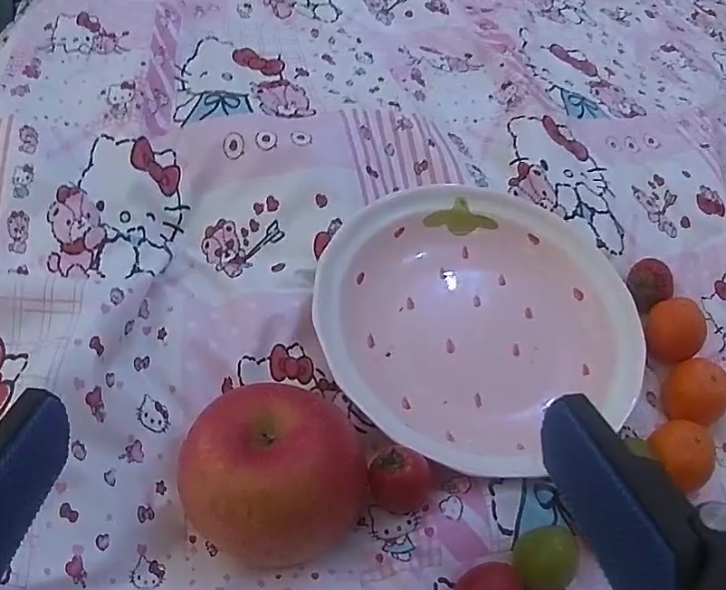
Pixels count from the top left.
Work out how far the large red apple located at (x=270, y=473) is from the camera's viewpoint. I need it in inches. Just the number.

7.9

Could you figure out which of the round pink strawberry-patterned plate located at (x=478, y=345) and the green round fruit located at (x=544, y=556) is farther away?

round pink strawberry-patterned plate

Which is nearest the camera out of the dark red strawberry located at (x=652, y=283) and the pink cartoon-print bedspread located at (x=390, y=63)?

dark red strawberry

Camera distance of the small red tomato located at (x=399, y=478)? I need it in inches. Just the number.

9.1

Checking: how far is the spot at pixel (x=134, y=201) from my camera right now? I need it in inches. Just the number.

12.9

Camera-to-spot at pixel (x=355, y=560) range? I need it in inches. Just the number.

8.7

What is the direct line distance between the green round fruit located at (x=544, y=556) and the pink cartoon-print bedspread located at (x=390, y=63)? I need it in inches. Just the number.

16.0

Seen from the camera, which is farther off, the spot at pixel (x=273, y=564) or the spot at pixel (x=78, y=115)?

spot at pixel (x=78, y=115)

